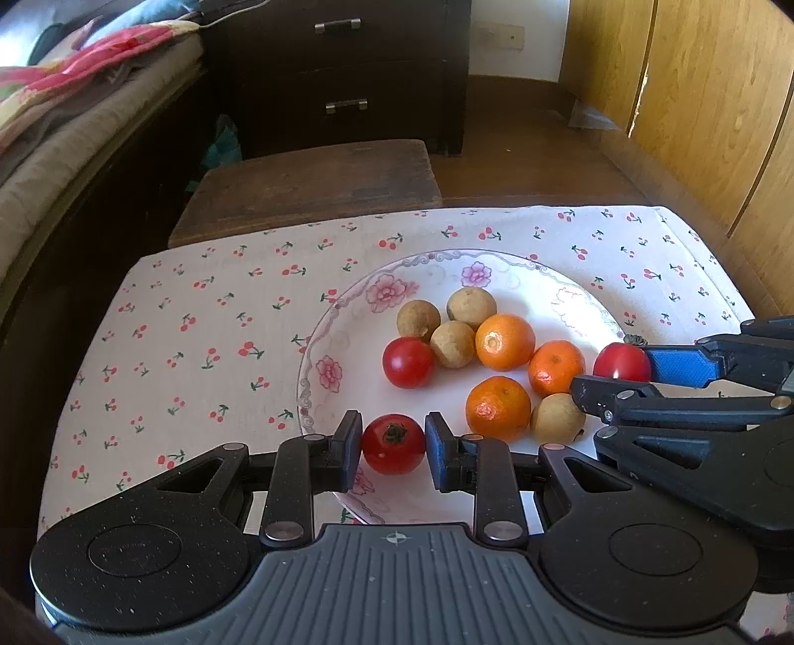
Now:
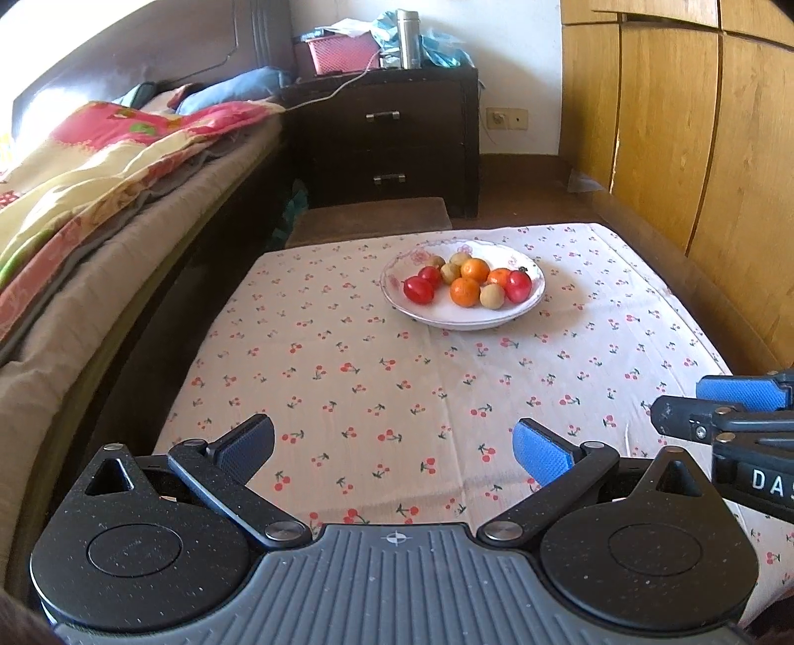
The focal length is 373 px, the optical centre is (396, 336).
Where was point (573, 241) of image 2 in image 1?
[643, 244]
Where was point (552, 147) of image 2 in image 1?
[551, 72]
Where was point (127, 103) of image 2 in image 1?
[25, 57]
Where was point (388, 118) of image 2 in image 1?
[345, 28]
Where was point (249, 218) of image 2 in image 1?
[130, 192]
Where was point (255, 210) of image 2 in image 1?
[143, 176]
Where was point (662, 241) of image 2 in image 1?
[695, 209]
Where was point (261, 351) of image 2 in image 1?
hidden
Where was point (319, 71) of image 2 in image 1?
out of view
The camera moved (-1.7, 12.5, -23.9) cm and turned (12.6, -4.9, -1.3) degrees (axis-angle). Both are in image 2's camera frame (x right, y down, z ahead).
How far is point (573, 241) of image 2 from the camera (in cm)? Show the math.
In image 1: (643, 244)
Lens distortion: too large to triangulate
Estimated depth: about 51.0 cm
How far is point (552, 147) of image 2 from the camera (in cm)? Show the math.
In image 1: (551, 72)
Lens distortion: too large to triangulate
Estimated depth: about 133.8 cm
